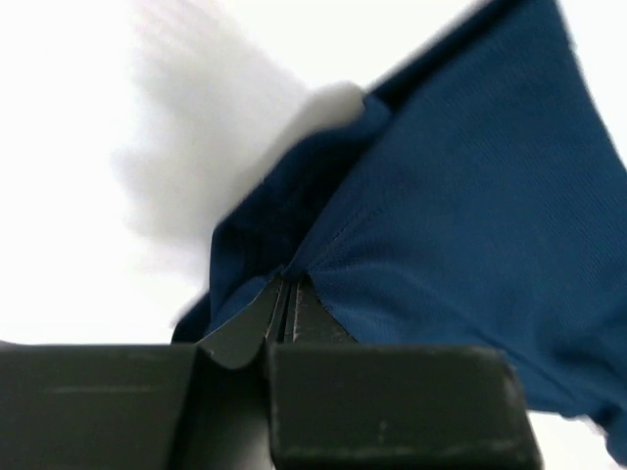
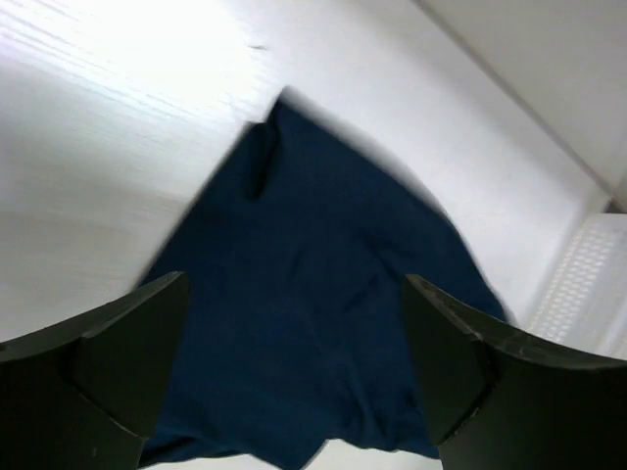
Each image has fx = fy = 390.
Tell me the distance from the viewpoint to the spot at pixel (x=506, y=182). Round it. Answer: Roughly 17 inches from the viewpoint.
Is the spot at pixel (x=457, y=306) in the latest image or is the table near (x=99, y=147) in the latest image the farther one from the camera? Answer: The table near (x=99, y=147) in the latest image, by depth.
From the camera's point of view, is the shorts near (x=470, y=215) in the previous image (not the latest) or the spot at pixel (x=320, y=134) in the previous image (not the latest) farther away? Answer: Probably the shorts near (x=470, y=215) in the previous image (not the latest).
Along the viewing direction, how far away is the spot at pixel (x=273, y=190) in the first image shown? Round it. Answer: Maybe 5 inches.
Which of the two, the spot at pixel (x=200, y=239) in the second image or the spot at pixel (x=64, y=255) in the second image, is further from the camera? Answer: It would be the spot at pixel (x=200, y=239) in the second image.
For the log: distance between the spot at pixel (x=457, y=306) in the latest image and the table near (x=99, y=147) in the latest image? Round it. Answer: Looks like 8 inches.
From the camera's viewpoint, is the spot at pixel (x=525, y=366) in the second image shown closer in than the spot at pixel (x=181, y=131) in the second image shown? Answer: yes
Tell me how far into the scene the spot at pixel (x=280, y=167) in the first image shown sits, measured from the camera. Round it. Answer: 5 inches.
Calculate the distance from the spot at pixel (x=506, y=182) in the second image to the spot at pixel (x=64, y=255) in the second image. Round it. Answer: Around 17 inches.
